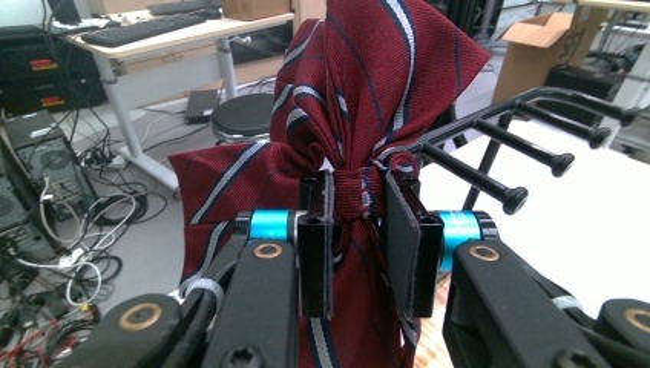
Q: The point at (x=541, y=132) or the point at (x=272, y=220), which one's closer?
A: Going with the point at (x=272, y=220).
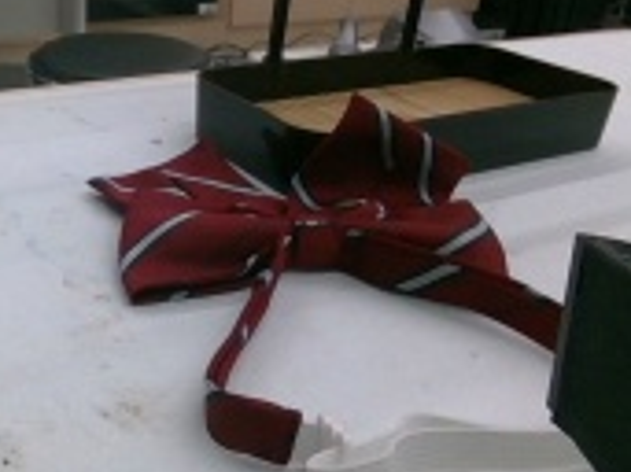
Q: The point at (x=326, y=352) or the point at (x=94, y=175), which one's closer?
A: Going with the point at (x=326, y=352).
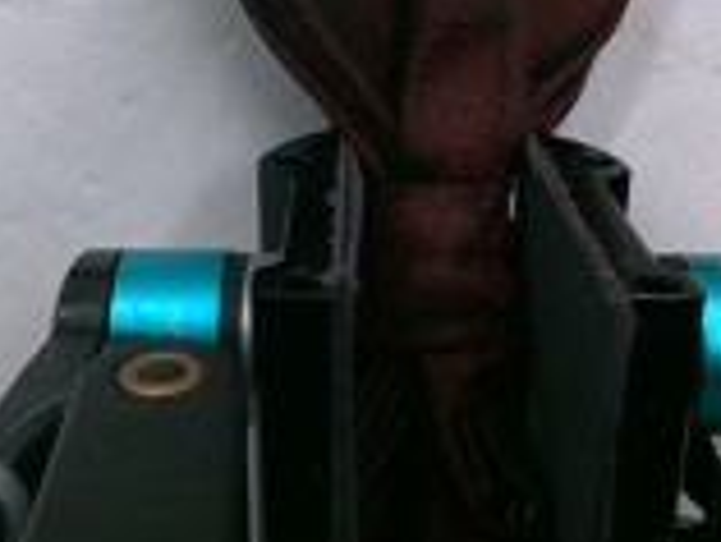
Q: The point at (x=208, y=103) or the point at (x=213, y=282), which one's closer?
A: Going with the point at (x=213, y=282).
